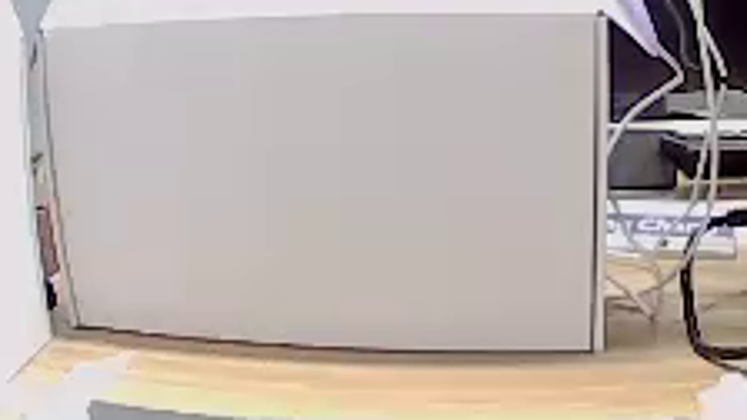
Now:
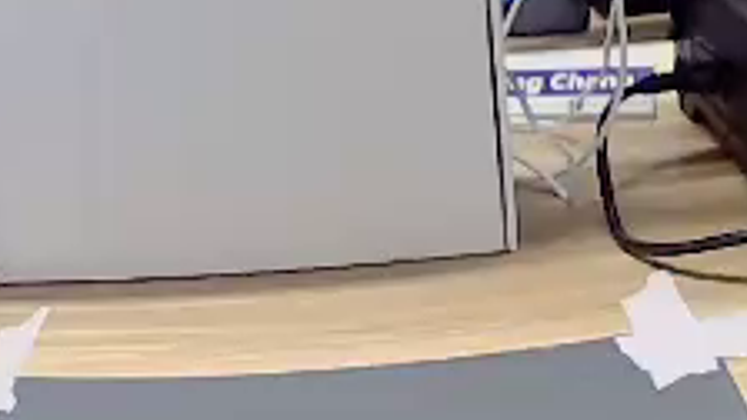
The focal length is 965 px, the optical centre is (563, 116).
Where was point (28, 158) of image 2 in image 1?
[132, 208]
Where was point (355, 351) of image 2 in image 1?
[440, 418]
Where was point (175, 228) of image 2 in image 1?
[272, 297]
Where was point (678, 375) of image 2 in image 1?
out of view
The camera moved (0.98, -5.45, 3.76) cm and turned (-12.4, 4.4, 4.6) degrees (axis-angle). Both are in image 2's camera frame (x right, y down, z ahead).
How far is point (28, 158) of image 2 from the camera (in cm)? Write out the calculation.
In image 1: (132, 208)
Lens distortion: too large to triangulate
Depth by eye ≈ 44.8 cm
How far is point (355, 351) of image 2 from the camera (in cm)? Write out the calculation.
In image 1: (440, 418)
Lens distortion: too large to triangulate
Depth by eye ≈ 43.0 cm
